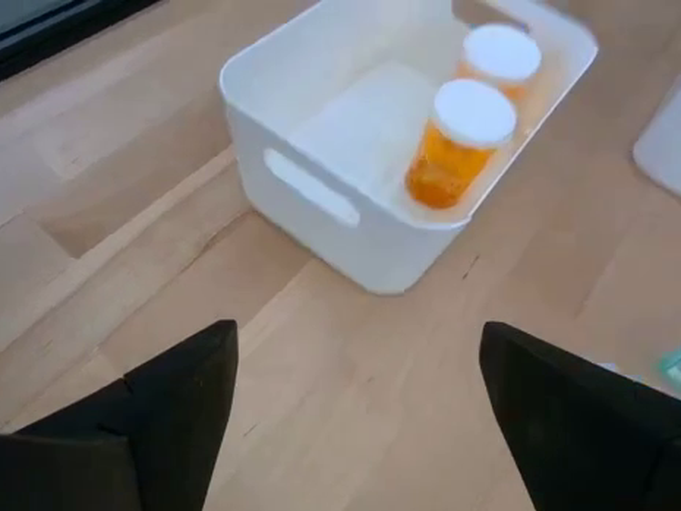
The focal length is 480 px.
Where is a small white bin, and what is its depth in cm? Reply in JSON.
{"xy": [328, 87], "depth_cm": 32.3}
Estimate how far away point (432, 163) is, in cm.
27.2
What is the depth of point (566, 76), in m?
0.285
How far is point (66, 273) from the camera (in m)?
0.252
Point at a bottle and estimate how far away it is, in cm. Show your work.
Pixel: (472, 125)
Endpoints: (429, 205), (488, 85)
Span in pixels = √((488 − 429)² + (205 − 85)²) = 134 px
Real span ≈ 7.4 cm
Depth = focal length × real span ÷ span in pixels = 480 × 7.4 ÷ 134 = 26.5 cm
